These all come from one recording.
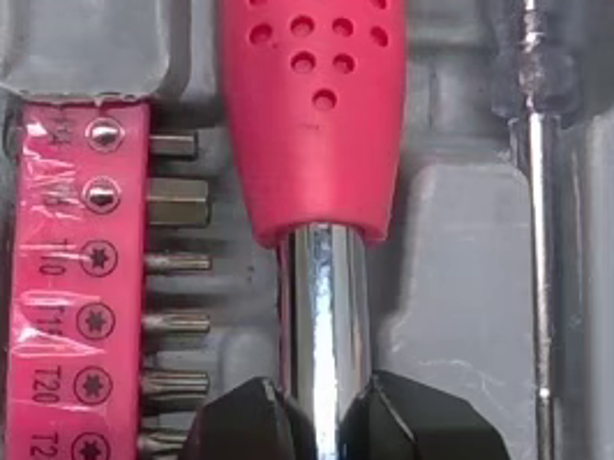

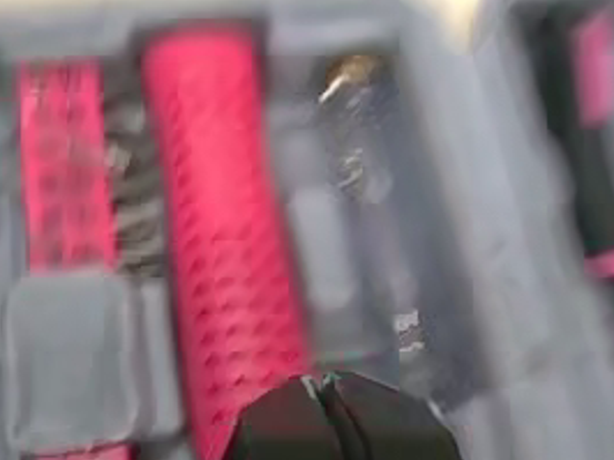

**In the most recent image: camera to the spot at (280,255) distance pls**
Roughly 163 mm from the viewpoint.

